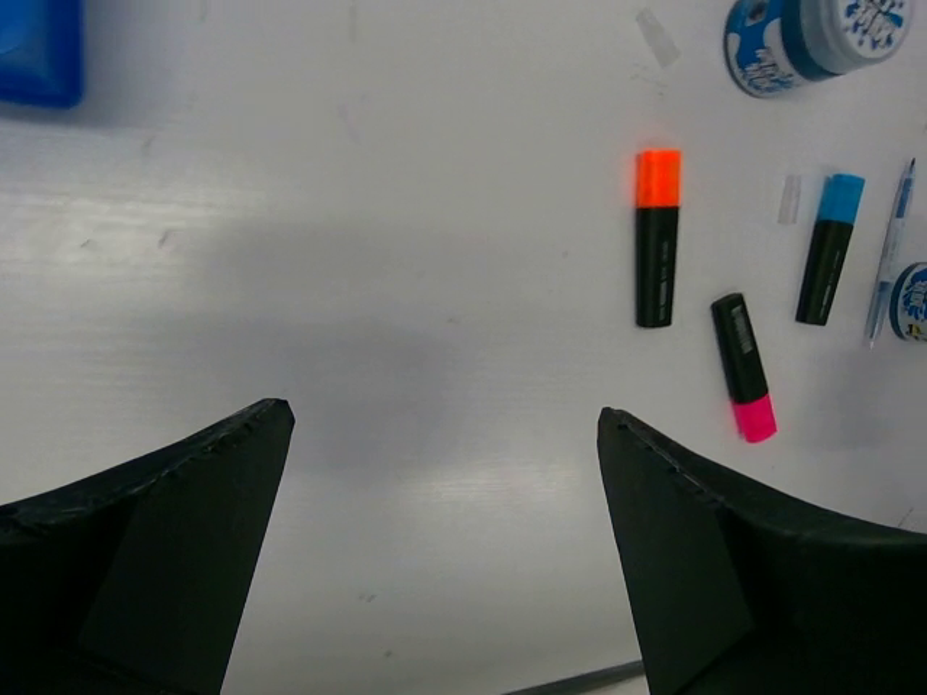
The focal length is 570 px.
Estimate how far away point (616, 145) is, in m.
0.33
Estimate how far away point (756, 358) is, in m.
0.38
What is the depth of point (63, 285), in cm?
23.6
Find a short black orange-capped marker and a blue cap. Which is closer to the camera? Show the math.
Short black orange-capped marker: at (658, 165), depth ≈ 32.4 cm
Blue cap: at (842, 199), depth ≈ 38.9 cm
Compare the depths: 32.4 < 38.9
Closer: short black orange-capped marker
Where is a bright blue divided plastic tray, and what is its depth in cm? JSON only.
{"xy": [39, 29], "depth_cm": 19.5}
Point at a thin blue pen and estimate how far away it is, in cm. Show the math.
Location: (903, 201)
Endpoints: (870, 348), (911, 161)
Size in the image = √((911 − 870)² + (348 − 161)²) = 191 px
Actual size ≈ 14.3 cm
Distance from the camera = focal length × actual size / size in the image = 570 × 14.3 / 191 = 42.7 cm
